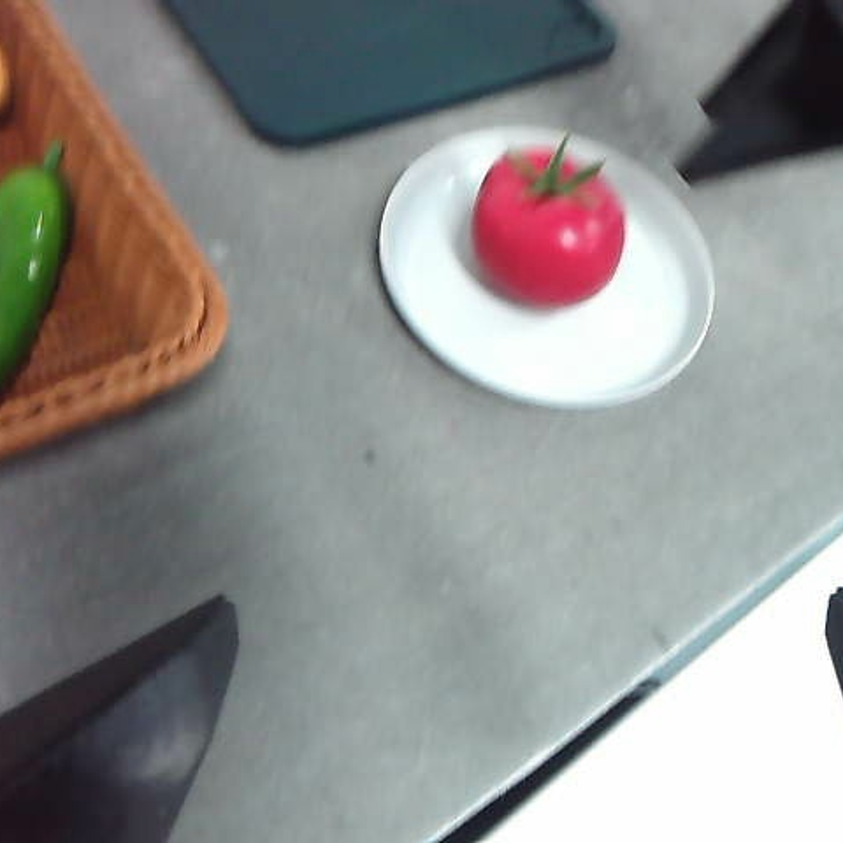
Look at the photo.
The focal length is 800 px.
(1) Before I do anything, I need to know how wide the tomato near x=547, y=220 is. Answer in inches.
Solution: 3.0 in
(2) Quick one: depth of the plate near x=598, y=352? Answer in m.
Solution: 0.428 m
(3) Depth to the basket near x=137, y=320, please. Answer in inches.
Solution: 14.0 in
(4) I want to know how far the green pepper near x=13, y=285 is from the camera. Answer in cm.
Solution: 33.3 cm
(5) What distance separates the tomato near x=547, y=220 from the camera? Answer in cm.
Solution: 38.6 cm
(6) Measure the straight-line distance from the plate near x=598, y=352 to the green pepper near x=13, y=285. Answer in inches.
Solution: 10.6 in
